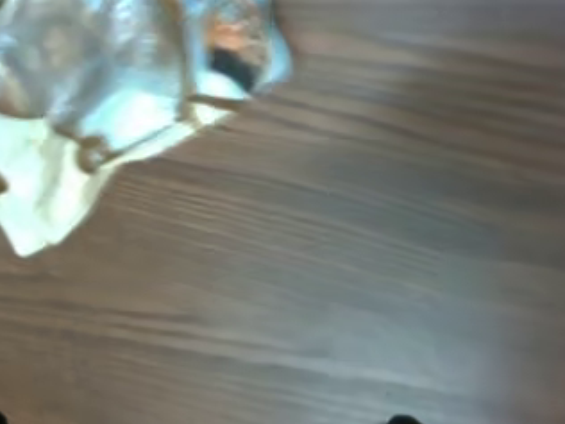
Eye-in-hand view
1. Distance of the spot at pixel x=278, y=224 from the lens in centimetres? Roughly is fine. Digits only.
29
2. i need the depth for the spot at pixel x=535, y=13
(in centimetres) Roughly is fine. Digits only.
23
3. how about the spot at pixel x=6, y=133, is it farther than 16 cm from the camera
yes
